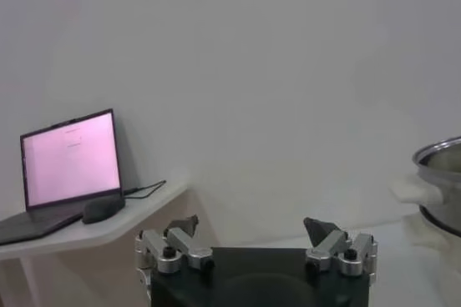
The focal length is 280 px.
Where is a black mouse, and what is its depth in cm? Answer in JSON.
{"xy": [102, 208], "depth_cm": 56.5}
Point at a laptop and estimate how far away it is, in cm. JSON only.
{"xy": [70, 166], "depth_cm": 79.9}
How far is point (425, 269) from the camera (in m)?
0.48
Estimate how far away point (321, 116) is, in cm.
67.0
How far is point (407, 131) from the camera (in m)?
0.63
